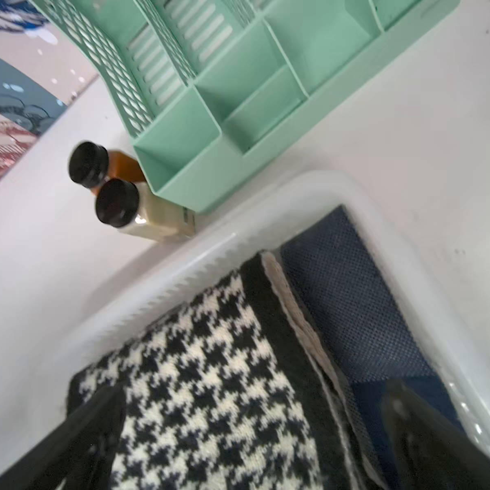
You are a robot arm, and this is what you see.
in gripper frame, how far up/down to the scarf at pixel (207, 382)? The gripper should go 7.8cm down.
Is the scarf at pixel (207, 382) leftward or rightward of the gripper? Left, judging by the image.
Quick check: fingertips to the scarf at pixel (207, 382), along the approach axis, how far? 6.7cm more.
